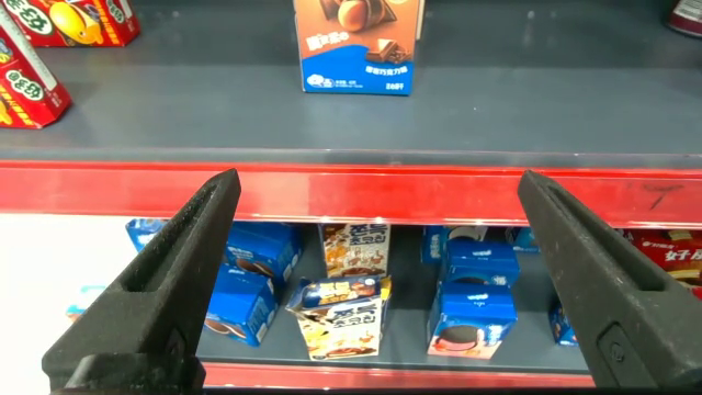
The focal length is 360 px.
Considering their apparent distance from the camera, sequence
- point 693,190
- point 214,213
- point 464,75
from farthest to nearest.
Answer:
point 464,75, point 693,190, point 214,213

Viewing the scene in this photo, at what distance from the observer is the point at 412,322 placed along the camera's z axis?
1.816 feet

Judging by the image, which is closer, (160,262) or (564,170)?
(160,262)

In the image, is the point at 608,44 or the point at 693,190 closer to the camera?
the point at 693,190

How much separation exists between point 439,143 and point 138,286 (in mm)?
197

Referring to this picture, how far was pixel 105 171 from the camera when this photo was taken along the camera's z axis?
22.7 centimetres

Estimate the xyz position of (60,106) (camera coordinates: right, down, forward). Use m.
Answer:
(-0.208, -0.067, 0.253)

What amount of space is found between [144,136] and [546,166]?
0.269 m

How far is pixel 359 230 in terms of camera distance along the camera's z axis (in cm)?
51.8

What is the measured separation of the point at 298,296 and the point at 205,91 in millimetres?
256

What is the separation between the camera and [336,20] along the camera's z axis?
0.239 metres

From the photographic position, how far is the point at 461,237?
0.539m

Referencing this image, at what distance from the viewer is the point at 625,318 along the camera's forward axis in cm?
7.3

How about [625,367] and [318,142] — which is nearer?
[625,367]

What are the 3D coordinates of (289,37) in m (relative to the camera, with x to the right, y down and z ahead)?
(-0.061, -0.161, 0.351)

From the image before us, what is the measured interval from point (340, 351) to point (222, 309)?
17.1cm

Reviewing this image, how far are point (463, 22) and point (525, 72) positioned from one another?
0.111 m

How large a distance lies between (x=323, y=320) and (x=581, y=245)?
0.383m

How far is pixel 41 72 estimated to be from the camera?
0.237 metres

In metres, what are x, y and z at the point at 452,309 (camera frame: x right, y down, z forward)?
(0.129, 0.138, 0.451)

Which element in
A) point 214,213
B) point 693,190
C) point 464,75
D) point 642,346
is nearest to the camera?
point 642,346

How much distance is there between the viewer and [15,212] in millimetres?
246

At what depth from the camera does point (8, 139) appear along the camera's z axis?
23.6cm
